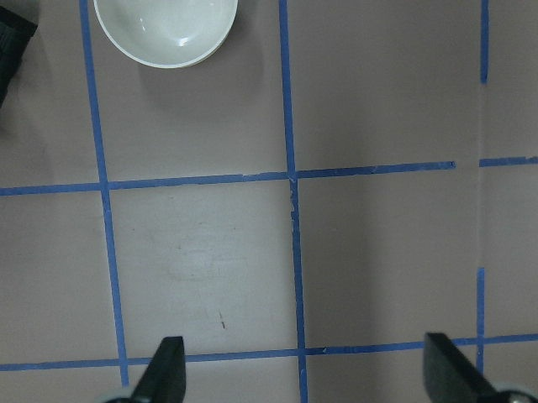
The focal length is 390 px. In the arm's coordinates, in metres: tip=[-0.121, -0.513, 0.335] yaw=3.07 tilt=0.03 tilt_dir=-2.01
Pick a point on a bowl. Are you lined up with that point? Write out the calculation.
Bowl: pixel (165, 34)
Spot straight below the gripper: (280, 225)
Gap right in the picture ≈ -0.135 m
Gap up in the picture ≈ 0.238 m
Picture right, in the arm's axes = (cos(yaw), sin(yaw)) = (cos(3.07), sin(3.07)) = (-0.997, 0.072)
Picture up, in the arm's axes = (-sin(yaw), cos(yaw)) = (-0.072, -0.997)
Move = gap right × picture right + gap up × picture up = -0.135 × (-0.997, 0.072) + 0.238 × (-0.072, -0.997) = (0.117, -0.247) m
New position = tip + move = (-0.121, -0.513) + (0.117, -0.247) = (-0.004, -0.760) m
Length of the move = √(0.117² + (-0.247)²) = 0.273 m
Lined up (within 0.02 m)? 0.273 ≥ 0.02, so no
